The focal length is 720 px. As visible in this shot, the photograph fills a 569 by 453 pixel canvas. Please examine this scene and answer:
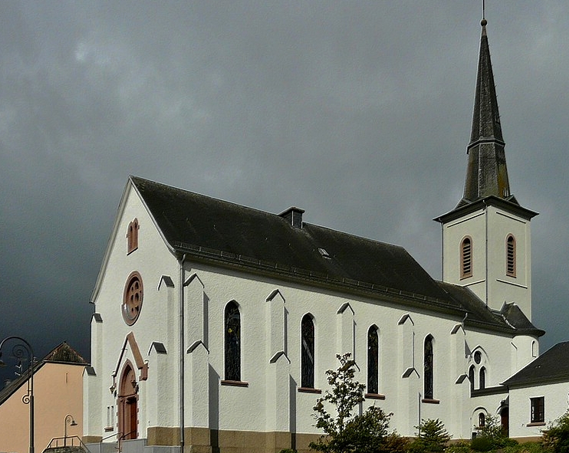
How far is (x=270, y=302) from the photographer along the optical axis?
30.6m

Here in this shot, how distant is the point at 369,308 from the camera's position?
34.5 metres

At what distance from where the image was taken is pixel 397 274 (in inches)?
1505

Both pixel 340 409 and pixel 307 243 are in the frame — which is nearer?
pixel 340 409

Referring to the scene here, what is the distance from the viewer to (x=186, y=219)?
3156 cm

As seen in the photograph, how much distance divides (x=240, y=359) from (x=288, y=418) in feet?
10.6

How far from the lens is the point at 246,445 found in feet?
94.4

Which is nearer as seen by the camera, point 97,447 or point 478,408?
point 97,447

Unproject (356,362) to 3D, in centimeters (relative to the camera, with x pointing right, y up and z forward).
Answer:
(335, -631, 3315)

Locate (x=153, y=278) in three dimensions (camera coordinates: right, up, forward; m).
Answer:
(-5.44, -2.18, 30.25)

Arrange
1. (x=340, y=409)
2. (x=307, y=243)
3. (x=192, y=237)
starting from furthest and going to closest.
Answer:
(x=307, y=243)
(x=192, y=237)
(x=340, y=409)

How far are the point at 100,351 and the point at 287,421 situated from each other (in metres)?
9.85

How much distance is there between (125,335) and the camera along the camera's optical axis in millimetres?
31945

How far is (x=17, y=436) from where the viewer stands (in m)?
50.3

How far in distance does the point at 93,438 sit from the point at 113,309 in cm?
593

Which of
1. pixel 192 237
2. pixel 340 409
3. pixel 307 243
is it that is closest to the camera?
pixel 340 409

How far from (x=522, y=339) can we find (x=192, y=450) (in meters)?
22.9

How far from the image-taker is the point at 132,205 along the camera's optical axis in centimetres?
3265

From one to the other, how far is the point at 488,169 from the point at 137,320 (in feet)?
87.4

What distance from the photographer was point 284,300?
3138 cm

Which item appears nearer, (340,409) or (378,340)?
(340,409)

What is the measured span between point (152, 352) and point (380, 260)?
1551 cm

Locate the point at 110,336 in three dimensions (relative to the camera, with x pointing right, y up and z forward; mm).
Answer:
(-7977, -5048, 33359)
